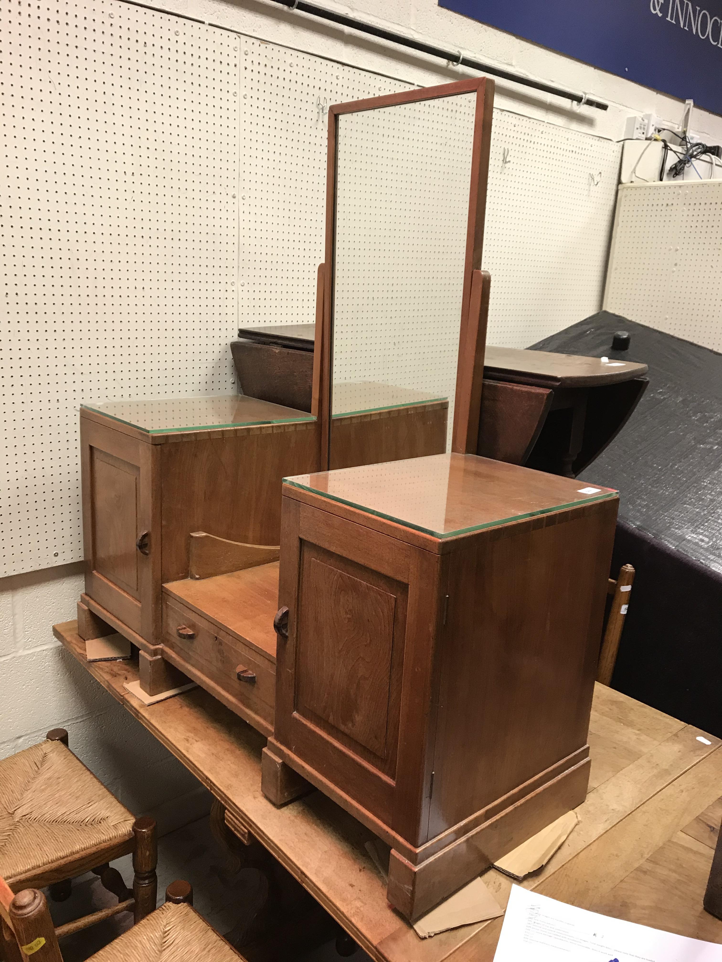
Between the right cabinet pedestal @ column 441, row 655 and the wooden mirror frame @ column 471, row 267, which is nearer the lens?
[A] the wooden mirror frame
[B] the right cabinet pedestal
B
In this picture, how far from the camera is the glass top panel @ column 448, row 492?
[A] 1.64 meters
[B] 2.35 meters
A
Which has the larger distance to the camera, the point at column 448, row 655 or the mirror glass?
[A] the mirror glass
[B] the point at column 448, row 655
A
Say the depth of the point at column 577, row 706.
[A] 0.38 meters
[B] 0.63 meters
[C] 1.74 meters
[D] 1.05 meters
C
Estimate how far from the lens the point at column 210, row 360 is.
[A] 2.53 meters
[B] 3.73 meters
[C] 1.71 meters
A
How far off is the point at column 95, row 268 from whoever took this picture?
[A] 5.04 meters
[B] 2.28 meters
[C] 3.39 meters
B
